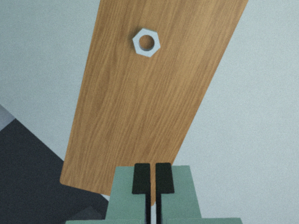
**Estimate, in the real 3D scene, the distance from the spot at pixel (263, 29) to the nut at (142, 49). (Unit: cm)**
19.4 centimeters

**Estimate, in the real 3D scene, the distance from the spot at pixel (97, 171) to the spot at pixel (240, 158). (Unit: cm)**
29.3 centimeters

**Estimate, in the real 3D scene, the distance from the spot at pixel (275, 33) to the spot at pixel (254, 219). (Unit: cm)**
42.0 centimeters

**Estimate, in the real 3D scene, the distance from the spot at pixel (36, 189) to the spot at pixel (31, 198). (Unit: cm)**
9.3 centimeters

